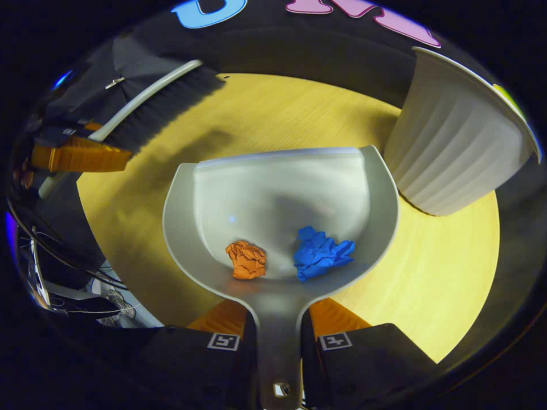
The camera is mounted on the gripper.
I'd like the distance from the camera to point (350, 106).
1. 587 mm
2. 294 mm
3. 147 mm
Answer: 2
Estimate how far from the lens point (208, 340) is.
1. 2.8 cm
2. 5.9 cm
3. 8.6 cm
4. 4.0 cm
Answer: 2
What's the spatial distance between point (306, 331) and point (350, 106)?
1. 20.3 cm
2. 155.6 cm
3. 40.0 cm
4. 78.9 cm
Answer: 3
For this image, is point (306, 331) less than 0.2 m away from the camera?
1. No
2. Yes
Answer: 2
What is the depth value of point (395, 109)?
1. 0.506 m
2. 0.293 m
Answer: 2
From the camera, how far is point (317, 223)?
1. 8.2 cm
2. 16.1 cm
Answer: 2
